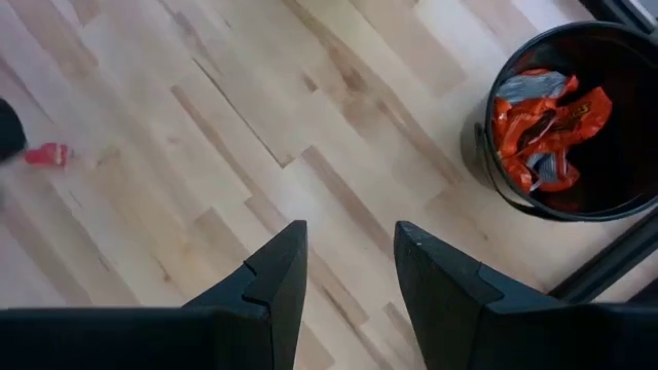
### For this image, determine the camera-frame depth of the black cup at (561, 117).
0.303 m

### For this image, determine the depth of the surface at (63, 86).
0.389 m

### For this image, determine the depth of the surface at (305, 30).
0.372 m

